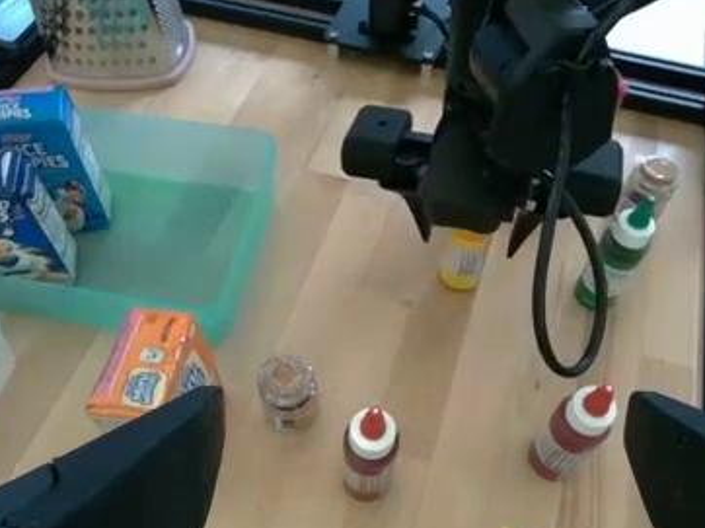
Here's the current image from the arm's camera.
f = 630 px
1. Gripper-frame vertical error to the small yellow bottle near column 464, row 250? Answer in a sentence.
You'd move 0.072 meters down.
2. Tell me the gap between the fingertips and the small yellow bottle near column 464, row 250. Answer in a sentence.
The gap is 0.393 meters.
